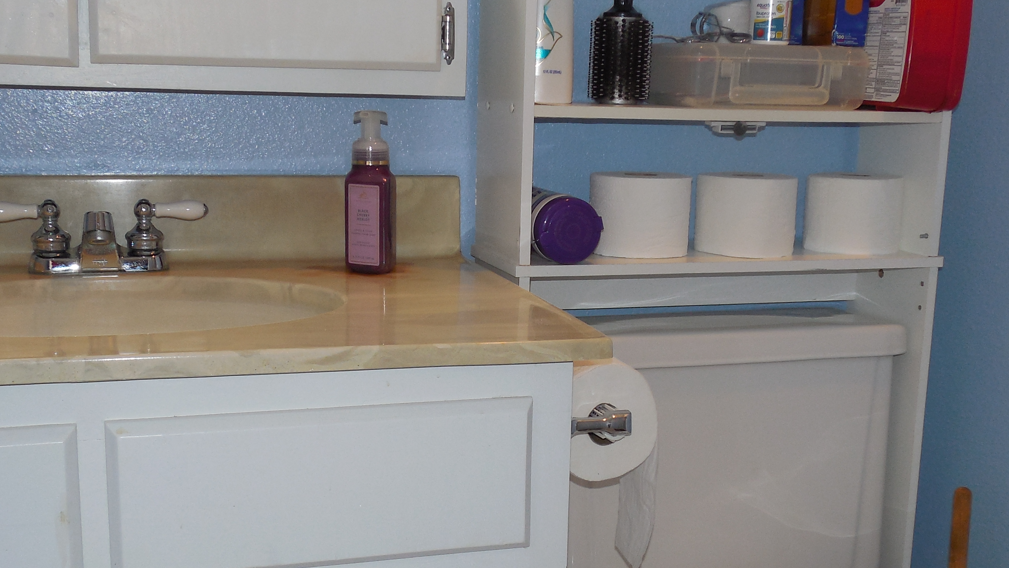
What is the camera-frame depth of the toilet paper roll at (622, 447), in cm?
127.2
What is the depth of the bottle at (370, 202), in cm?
144.1
